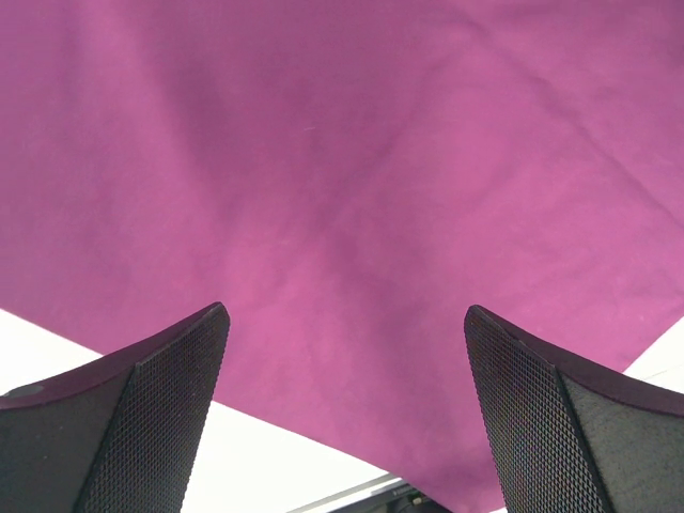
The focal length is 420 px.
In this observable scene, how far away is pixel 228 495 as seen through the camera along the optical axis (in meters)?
0.36

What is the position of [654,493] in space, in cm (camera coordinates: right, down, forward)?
(4.5, 3.5, 6.1)

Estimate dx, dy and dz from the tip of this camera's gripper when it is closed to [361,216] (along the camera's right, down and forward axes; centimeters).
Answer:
(0.9, -4.8, 12.1)

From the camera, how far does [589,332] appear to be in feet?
1.11

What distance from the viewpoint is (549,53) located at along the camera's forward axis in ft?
0.80

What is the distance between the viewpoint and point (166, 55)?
8.53 inches

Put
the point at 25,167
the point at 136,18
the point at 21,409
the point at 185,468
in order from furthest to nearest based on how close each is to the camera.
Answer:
the point at 25,167
the point at 136,18
the point at 185,468
the point at 21,409

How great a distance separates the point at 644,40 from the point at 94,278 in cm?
36.9

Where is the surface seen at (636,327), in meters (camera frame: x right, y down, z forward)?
(0.240, 0.057, 0.345)

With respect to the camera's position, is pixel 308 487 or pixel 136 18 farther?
pixel 308 487

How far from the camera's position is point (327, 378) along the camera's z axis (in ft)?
1.06

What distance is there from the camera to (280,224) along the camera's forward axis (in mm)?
265

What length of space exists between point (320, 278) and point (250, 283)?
4.7cm

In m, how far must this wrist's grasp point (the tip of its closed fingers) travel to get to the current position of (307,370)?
0.18

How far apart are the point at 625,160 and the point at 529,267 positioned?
0.10 metres

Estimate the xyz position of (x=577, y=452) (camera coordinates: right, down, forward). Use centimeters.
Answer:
(4.3, 3.6, 7.8)

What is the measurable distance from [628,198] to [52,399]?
0.34 metres

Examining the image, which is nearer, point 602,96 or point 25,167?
point 25,167

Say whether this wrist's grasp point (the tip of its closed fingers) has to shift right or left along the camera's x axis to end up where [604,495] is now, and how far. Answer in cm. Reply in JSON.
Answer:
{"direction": "right", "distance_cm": 4.5}

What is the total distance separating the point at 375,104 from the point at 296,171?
0.06 metres

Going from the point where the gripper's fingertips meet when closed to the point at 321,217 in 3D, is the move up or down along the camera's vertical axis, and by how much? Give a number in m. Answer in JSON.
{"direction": "up", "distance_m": 0.047}

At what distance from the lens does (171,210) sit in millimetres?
251

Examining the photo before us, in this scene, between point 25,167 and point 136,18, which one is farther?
point 25,167

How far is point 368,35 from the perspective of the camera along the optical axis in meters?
0.23

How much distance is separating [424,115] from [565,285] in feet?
0.57

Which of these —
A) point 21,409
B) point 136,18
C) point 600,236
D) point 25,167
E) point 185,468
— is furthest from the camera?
point 600,236

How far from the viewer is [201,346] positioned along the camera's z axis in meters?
0.12
